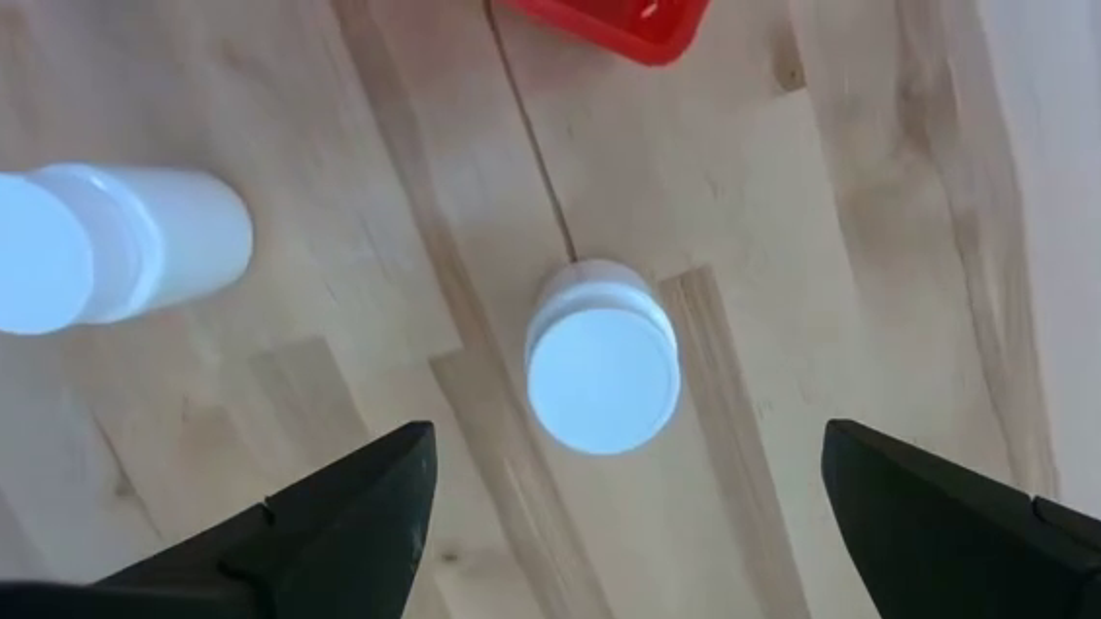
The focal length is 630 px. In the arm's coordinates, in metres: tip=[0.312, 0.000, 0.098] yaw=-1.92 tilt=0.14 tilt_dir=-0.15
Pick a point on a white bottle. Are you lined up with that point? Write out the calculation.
White bottle: pixel (104, 242)
Going straight down, the gripper lands at: (637, 390)
Error right in the image ≈ -0.122 m
Error up in the image ≈ 0.033 m
Image right, in the arm's axes = (cos(yaw), sin(yaw)) = (cos(-1.92), sin(-1.92)) = (-0.342, -0.940)
Image up, in the arm's axes = (-sin(yaw), cos(yaw)) = (0.940, -0.342)
Move = error right · image right + error up · image up = -0.122 · (-0.342, -0.940) + 0.033 · (0.940, -0.342) = (0.073, 0.103) m
New position = tip + move = (0.312, 0.000) + (0.073, 0.103) = (0.385, 0.103) m
Distance to move = √(0.073² + 0.103²) = 0.126 m
Lined up (within 0.02 m)? 0.126 ≥ 0.02, so no
